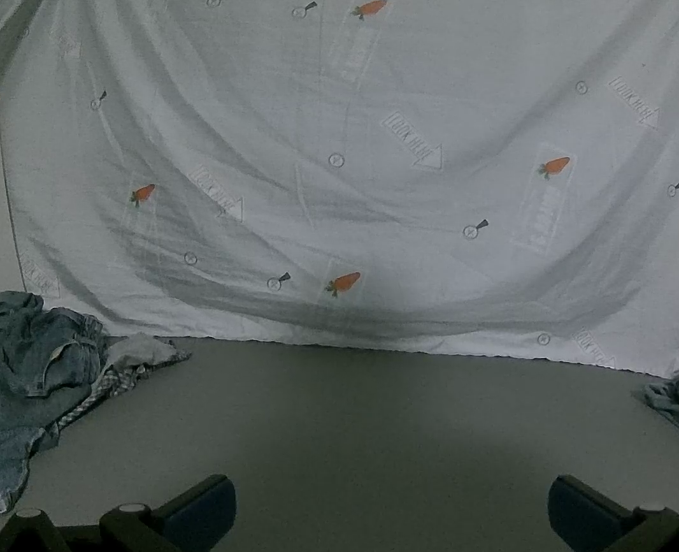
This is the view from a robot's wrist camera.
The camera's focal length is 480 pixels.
Would the grey table at (393, 426) be more than 1100 millimetres from the camera in this shot? no
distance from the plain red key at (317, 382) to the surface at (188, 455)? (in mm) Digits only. not in frame
